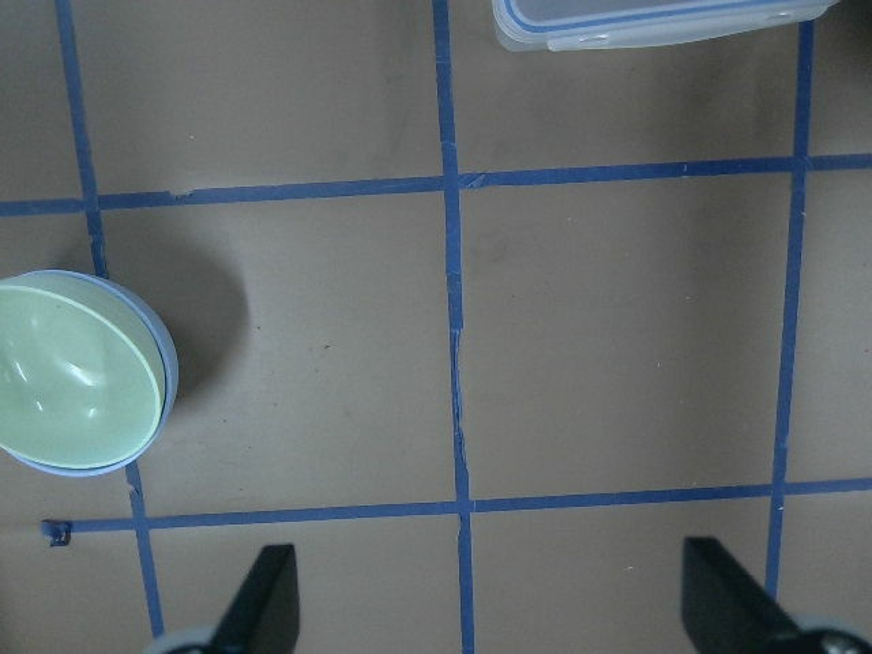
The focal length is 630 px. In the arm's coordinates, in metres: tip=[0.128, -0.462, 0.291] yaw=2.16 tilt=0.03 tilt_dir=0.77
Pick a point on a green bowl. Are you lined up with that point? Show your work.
Green bowl: at (83, 380)
Spot straight below the gripper: (454, 350)
Offset right in the image ≈ -0.253 m
Offset up in the image ≈ -0.011 m
Image right, in the arm's axes = (cos(yaw), sin(yaw)) = (cos(2.16), sin(2.16)) = (-0.556, 0.831)
Image up, in the arm's axes = (-sin(yaw), cos(yaw)) = (-0.831, -0.556)
Move = offset right × image right + offset up × image up = -0.253 × (-0.556, 0.831) + (-0.011) × (-0.831, -0.556) = (0.150, -0.204) m
Goal = tip + move = (0.128, -0.462) + (0.150, -0.204) = (0.278, -0.666) m
Distance to move = √(0.150² + (-0.204)²) = 0.253 m
Lined up (within 0.02 m)? 0.253 ≥ 0.02, so no
